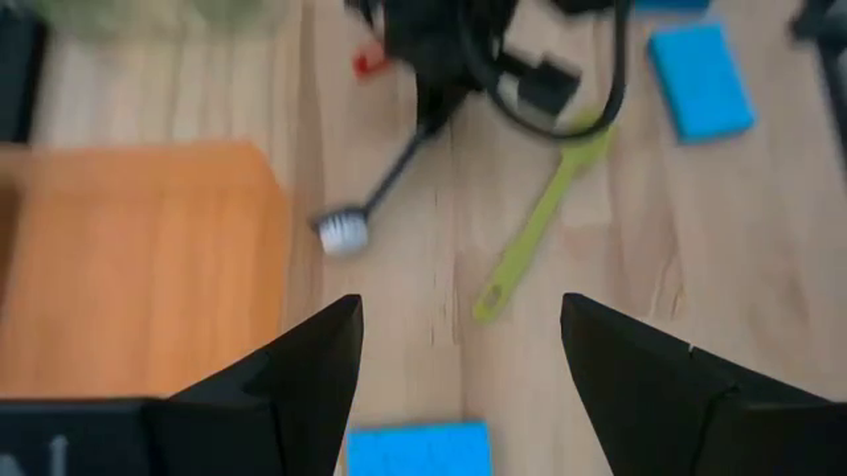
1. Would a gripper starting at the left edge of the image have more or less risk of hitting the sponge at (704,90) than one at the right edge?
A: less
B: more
A: less
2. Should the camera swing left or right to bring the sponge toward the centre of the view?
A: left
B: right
B: right
